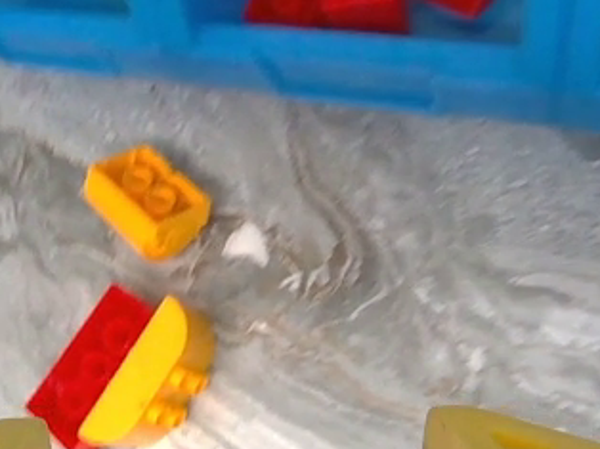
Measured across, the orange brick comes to four centimetres.
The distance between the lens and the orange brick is thirty-two centimetres.
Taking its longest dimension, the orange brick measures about five centimetres.
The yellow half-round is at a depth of twenty-nine centimetres.
